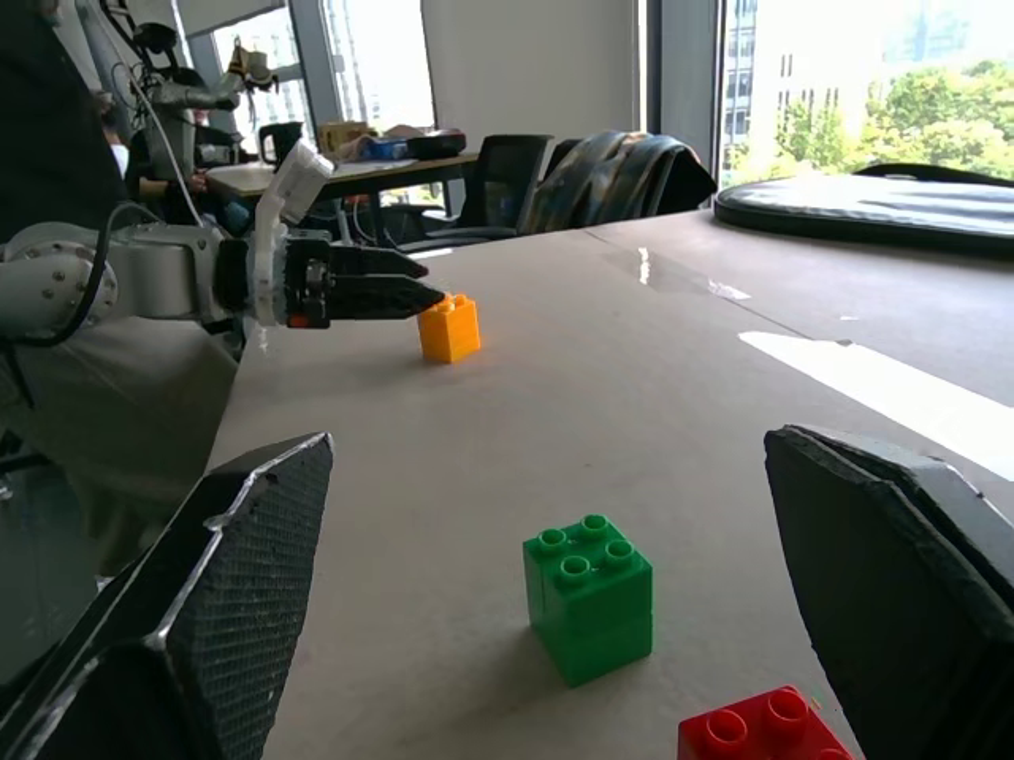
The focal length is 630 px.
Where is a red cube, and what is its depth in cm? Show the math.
Location: (767, 732)
Edges: (682, 722), (824, 722)
Span in the image = 824 - 682 = 142 px
Physical span: about 3.2 cm
Depth = focal length * physical span / span in the image = 630 * 3.2 / 142 = 14.2 cm
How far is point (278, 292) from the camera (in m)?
0.411
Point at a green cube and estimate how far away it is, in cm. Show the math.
Location: (587, 597)
Edges: (561, 527), (622, 665)
Span in the image = sqrt((622 - 561)^2 + (665 - 527)^2) = 151 px
Physical span: about 4.8 cm
Depth = focal length * physical span / span in the image = 630 * 4.8 / 151 = 20.0 cm
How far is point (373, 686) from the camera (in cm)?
20.6
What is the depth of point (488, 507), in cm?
28.7
